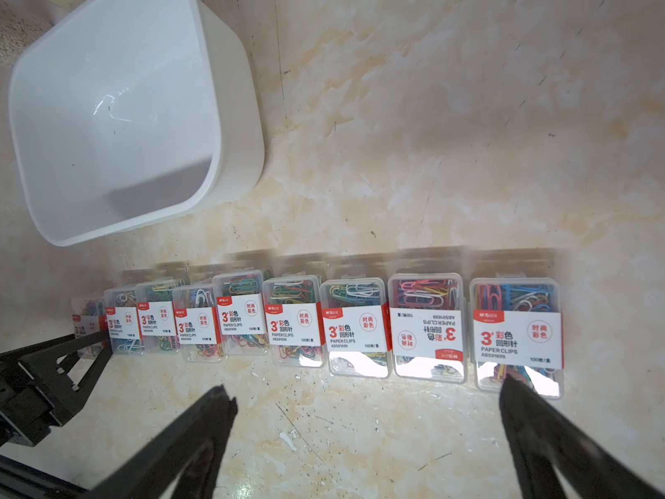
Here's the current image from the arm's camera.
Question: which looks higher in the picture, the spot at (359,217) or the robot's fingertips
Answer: The spot at (359,217)

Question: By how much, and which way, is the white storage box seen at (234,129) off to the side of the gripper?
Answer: Left 0.099 metres

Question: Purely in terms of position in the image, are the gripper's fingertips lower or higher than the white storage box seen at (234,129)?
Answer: Lower

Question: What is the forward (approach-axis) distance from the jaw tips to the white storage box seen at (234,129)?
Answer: Approx. 0.155 metres

